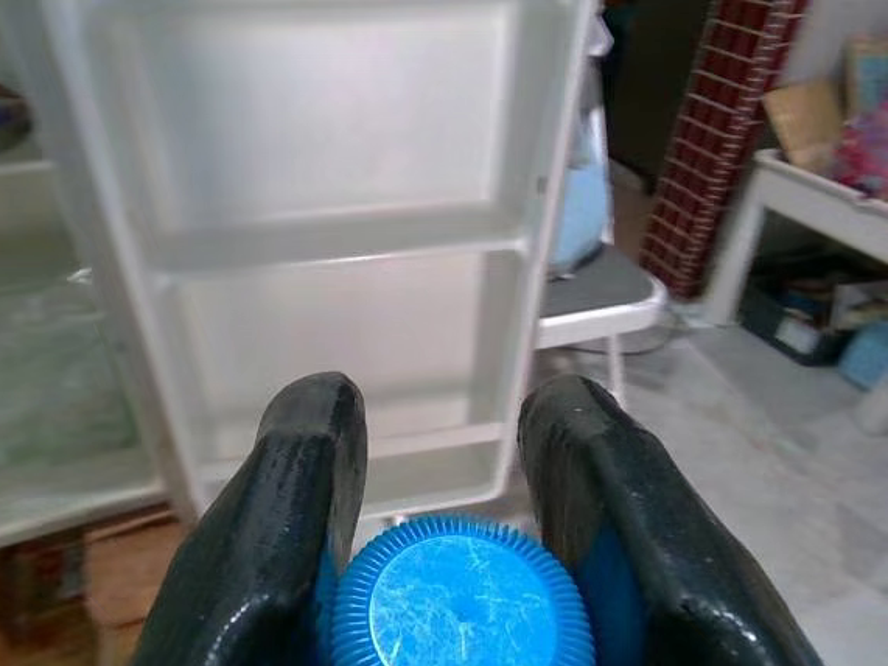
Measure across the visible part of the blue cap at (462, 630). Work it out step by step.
Physical size ≈ 2.7 cm
Edges: (333, 630), (590, 630)
Size in pixels = 590 - 333 = 257 px
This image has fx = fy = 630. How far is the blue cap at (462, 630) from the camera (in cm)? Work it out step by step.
Distance from the camera = focal length * physical size / size in pixels = 630 * 2.7 / 257 = 6.6 cm
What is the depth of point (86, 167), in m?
0.486
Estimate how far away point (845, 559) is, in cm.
102.4
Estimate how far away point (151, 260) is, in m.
0.514
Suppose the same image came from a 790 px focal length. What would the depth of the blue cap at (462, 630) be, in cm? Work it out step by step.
Distance from the camera = focal length * physical size / size in pixels = 790 * 2.7 / 257 = 8.3 cm
